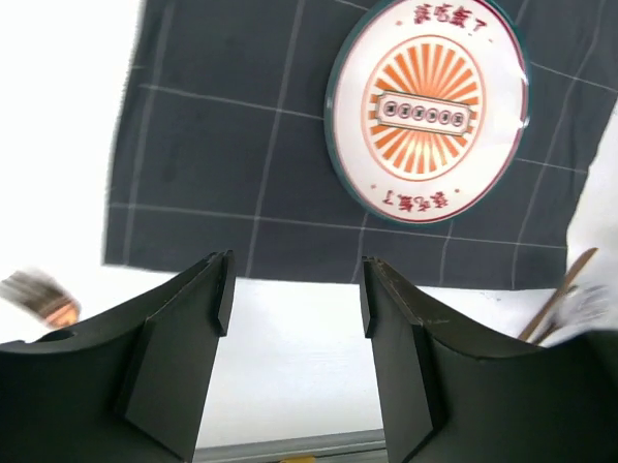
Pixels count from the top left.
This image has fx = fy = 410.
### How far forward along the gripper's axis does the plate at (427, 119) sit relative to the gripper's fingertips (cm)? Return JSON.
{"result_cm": 21}

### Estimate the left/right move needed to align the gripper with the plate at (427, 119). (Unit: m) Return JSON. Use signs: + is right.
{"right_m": 0.11}

